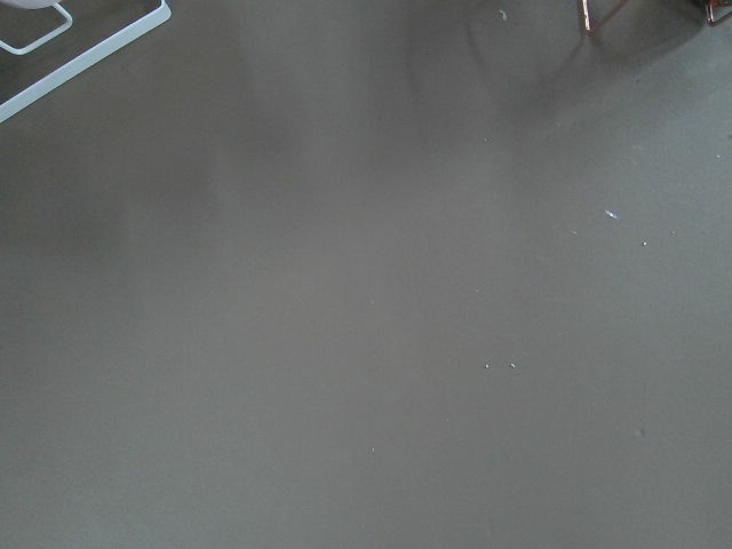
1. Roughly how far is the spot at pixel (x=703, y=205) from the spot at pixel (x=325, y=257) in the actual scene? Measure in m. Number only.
0.263
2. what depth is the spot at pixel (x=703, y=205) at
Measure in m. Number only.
0.367
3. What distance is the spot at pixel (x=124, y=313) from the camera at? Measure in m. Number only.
0.351
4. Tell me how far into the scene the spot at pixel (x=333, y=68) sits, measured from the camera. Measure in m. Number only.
0.357
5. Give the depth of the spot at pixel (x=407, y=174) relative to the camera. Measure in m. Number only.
0.359
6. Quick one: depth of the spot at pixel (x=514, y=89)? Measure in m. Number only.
0.362
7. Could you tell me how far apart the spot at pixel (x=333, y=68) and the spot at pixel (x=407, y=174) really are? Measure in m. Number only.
0.087
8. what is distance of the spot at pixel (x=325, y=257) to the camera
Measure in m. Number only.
0.356
